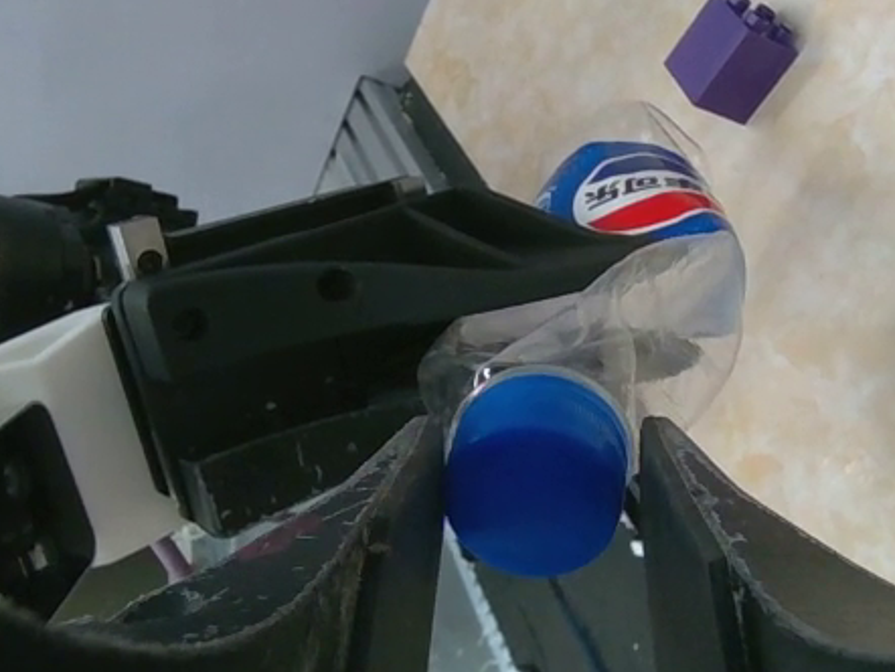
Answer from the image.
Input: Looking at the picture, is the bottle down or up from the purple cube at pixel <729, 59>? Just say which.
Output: down
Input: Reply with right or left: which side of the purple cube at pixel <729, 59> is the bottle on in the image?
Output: left
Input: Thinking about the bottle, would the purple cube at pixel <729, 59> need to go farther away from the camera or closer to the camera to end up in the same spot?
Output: closer
